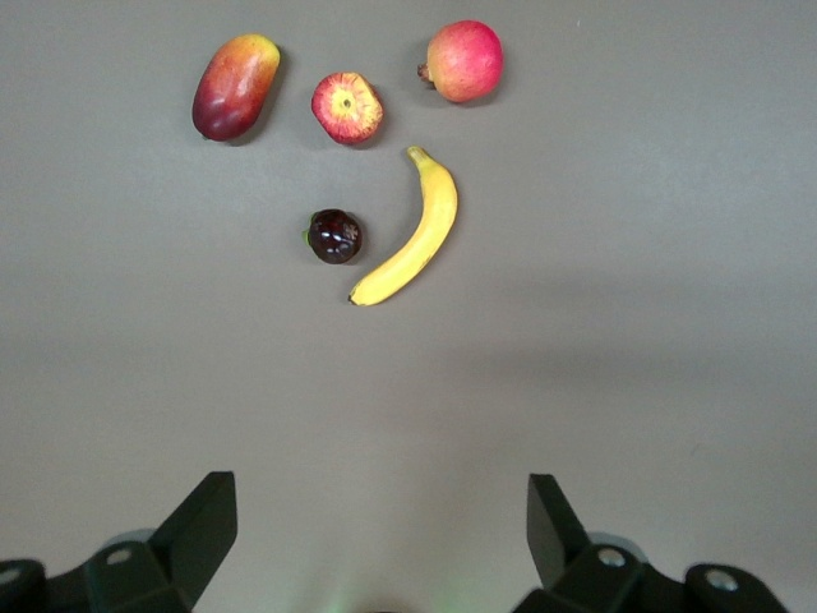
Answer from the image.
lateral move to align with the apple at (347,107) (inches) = left: 2.2
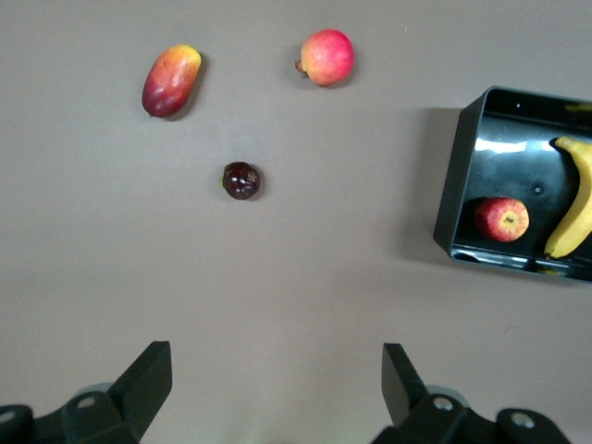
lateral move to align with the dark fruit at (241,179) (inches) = left: 3.1
